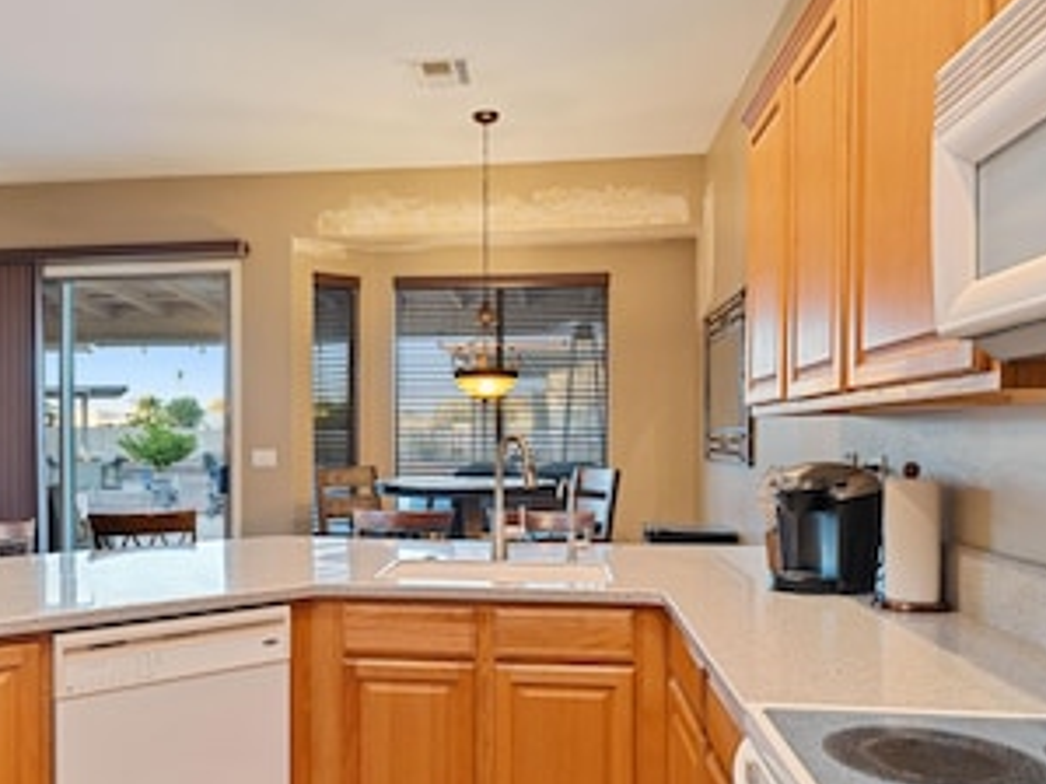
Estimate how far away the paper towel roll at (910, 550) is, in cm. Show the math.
Endpoints: (911, 475), (910, 611)
Actual size ≈ 28.5 cm
Size in pixels = sqrt((911 - 910)^2 + (611 - 475)^2) = 136 px
Focal length ≈ 950 px
Depth = focal length * actual size / size in pixels = 950 * 28.5 / 136 = 199.1 cm
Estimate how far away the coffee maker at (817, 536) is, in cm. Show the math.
Endpoints: (824, 460), (824, 593)
Actual size ≈ 31.2 cm
Size in pixels = 593 - 460 = 133 px
Depth = focal length * actual size / size in pixels = 950 * 31.2 / 133 = 222.9 cm
